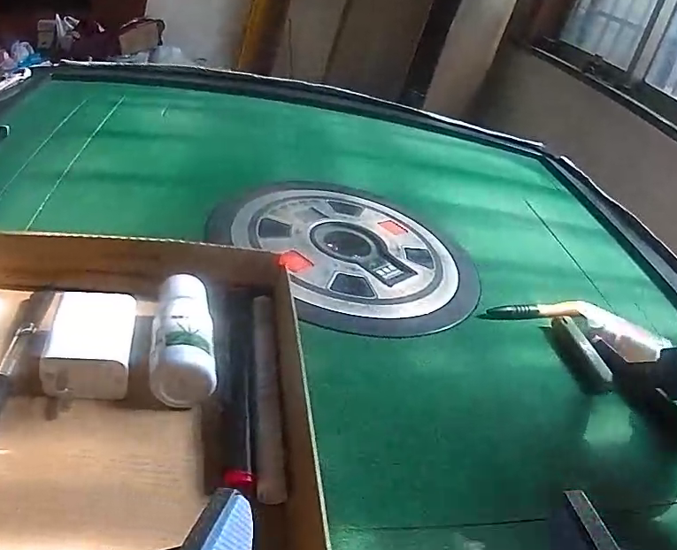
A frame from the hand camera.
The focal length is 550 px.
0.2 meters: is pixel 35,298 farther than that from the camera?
yes

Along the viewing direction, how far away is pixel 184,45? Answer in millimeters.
2376 millimeters

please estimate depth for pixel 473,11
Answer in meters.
2.021 meters

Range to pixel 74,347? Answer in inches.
9.7 inches

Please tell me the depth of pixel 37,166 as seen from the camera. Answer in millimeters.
460 millimeters

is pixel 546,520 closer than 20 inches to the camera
yes

